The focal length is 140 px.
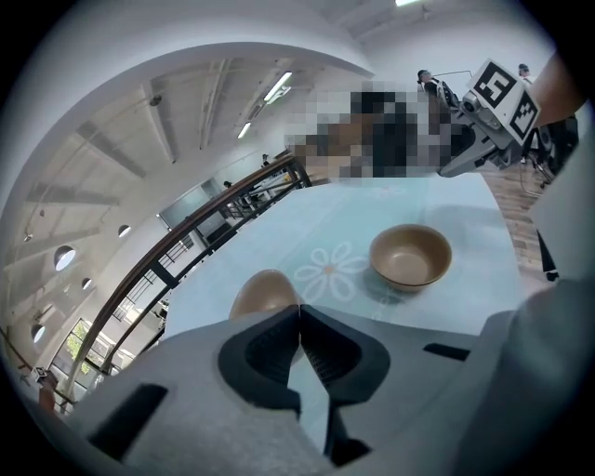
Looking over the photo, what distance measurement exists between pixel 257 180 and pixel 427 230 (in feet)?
3.207

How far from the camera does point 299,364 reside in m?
0.155

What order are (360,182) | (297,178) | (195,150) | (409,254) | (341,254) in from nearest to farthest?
1. (409,254)
2. (341,254)
3. (360,182)
4. (297,178)
5. (195,150)

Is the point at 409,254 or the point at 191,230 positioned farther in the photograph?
the point at 191,230

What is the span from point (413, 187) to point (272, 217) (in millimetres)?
604

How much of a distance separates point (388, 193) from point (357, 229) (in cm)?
19.2

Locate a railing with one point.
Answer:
(185,241)

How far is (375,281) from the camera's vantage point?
207 mm

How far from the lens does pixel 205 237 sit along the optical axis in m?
5.683

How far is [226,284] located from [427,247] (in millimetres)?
505

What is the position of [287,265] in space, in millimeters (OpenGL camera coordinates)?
(-23, -72, -346)

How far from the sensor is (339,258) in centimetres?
28.4

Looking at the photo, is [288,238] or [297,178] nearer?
[288,238]

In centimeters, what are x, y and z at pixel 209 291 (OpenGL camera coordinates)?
(-29.7, -18.7, -41.5)

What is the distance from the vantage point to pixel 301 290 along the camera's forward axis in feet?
0.866

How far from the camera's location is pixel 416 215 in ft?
0.865

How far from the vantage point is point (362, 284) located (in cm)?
21.5

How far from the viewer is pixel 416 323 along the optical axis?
0.128m
